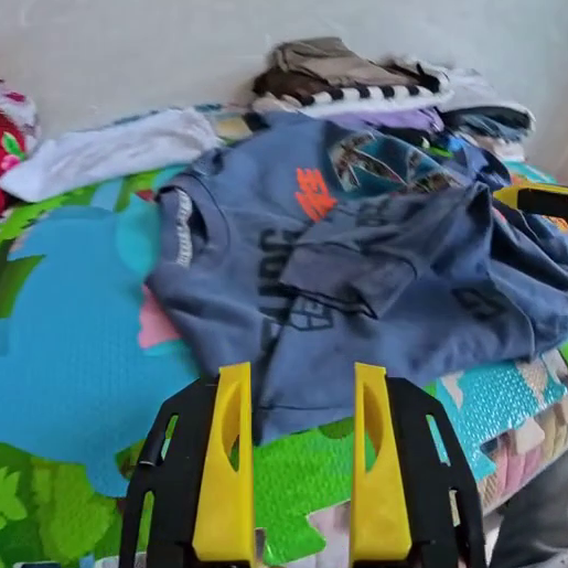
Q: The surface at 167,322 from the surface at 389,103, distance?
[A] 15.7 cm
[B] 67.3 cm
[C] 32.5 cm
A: B
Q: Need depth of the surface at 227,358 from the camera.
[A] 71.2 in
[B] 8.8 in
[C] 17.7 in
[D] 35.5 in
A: B
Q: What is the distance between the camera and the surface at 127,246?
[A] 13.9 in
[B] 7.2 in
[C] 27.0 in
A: A
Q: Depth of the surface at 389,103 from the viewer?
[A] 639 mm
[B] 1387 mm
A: A
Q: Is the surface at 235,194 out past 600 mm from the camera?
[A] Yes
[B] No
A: B
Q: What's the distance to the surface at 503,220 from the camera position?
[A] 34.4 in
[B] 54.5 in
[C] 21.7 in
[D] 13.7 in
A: D
